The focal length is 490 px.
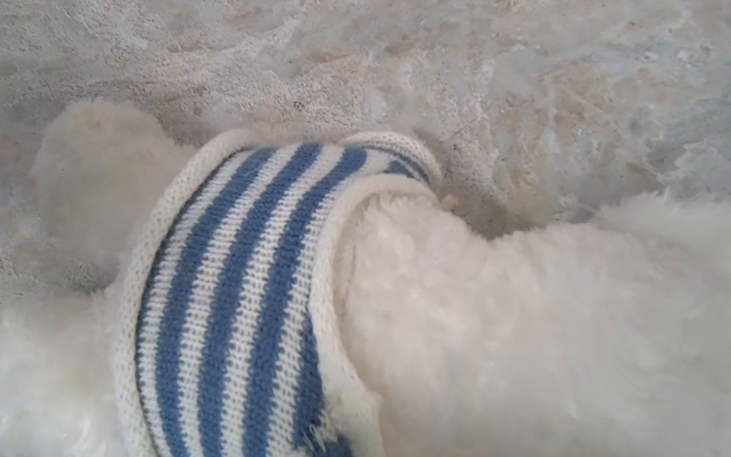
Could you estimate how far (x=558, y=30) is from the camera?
0.960 ft

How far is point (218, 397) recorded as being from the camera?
13.3 centimetres

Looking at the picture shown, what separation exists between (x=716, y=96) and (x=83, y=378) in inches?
12.64

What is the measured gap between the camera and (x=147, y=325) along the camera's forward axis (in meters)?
0.14

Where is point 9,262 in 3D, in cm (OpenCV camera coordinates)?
(-19.3, 1.7, 24.3)

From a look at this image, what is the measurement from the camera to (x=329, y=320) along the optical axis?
132 mm

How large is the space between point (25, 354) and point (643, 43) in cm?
32.8

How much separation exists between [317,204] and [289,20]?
187 mm

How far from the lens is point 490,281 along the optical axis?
0.15m

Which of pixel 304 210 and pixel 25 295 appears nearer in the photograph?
pixel 304 210

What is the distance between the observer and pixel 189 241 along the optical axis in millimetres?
149

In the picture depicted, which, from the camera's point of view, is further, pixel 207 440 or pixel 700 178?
pixel 700 178

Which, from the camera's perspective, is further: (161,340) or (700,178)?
(700,178)

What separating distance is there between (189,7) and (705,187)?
301 millimetres

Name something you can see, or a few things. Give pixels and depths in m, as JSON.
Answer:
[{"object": "teddy bear", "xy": [579, 365], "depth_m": 0.136}, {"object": "striped sweater", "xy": [240, 305], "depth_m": 0.138}]

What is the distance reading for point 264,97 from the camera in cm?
27.8

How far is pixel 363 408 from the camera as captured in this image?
5.04 inches

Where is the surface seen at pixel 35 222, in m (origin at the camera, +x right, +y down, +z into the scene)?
(-0.183, -0.003, 0.251)
